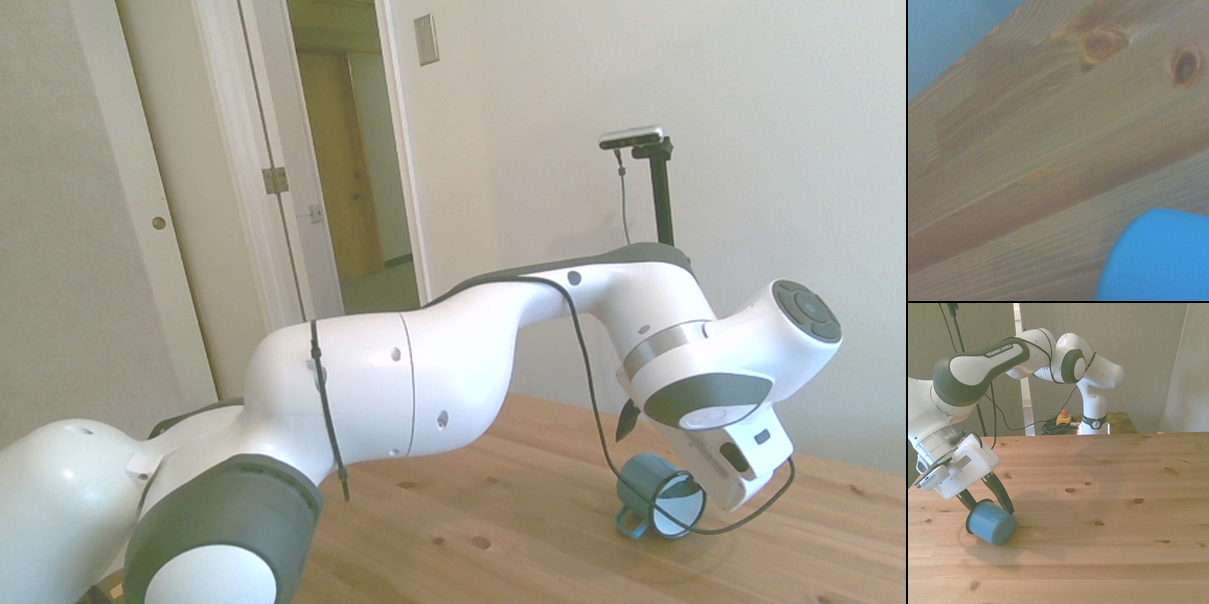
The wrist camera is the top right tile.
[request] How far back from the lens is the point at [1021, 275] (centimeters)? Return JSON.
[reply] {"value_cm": 26.0}
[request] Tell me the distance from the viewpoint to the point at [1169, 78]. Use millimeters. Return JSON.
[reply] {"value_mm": 214}
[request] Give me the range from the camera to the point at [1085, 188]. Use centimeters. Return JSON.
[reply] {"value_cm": 23.8}
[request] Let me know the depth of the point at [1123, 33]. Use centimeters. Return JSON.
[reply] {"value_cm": 23.7}
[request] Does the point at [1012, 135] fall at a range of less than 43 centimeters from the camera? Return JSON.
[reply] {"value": true}
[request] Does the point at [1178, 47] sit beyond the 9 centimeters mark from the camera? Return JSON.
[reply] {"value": true}
